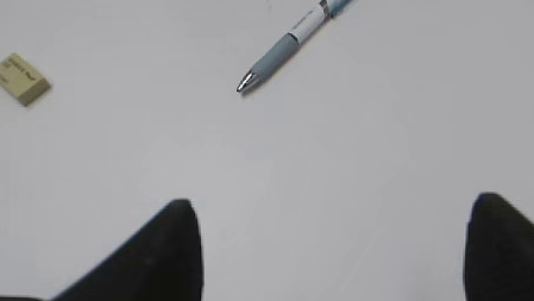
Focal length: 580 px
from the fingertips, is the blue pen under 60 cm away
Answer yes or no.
yes
